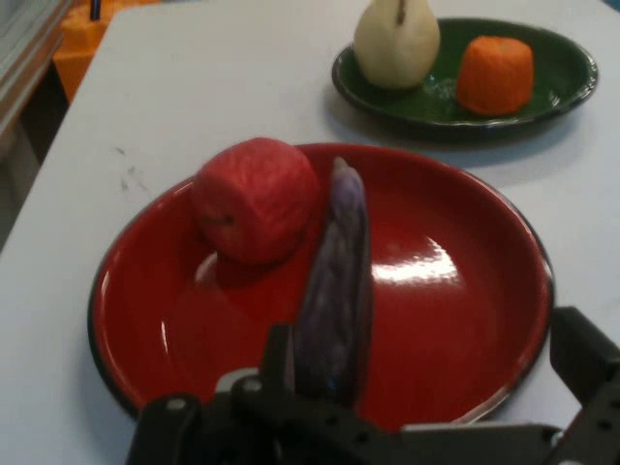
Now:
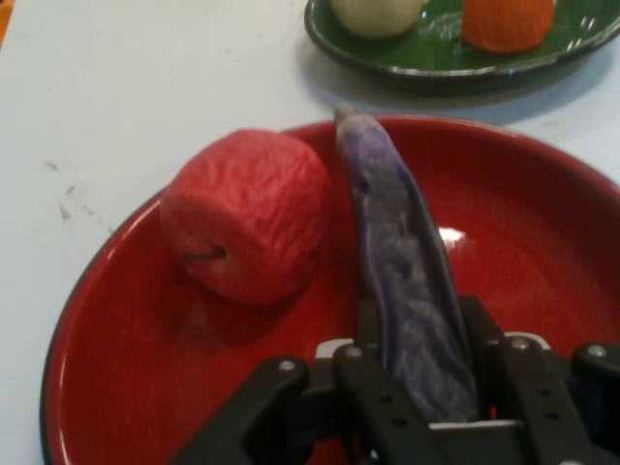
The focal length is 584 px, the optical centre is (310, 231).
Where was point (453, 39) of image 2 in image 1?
[450, 98]
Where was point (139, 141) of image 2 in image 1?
[188, 142]
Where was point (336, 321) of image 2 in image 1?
[304, 283]
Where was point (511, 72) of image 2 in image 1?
[481, 127]
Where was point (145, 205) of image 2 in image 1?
[183, 182]
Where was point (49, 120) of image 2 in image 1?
[123, 117]
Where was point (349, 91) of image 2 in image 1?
[357, 127]
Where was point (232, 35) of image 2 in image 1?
[277, 72]
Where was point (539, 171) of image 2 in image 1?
[471, 199]
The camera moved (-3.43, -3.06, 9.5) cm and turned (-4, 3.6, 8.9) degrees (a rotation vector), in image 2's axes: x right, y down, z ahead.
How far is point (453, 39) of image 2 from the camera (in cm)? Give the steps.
Same point in image 1: (450, 98)
Lens distortion: small
Without the rotation = (450, 98) rotated by (4, -3.6, -8.9) degrees = (389, 39)
Shift in x = 389 - 453 = -64 px
Pixels from centre = 389 - 310 = 79 px
Depth = (focal length * move right - pixels from centre * move ahead) / shift = (584 * (-3.43) - 79 * 9.5) / (-64) = (-2003.12 - 750.5) / (-64) = -2753.62 / (-64) = 43.0 cm
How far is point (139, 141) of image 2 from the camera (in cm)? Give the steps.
Same point in image 1: (188, 142)
Lens distortion: small
Without the rotation = (188, 142) rotated by (4, -3.6, -8.9) degrees = (132, 122)
Shift in y = 122 - 141 = -19 px
Pixels from centre = 122 - 231 = -109 px
Depth = (focal length * move down - pixels from centre * move ahead) / shift = (584 * (-3.06) - (-109) * 9.5) / (-19) = (-1787.04 - (-1035.5)) / (-19) = -751.54 / (-19) = 39.6 cm
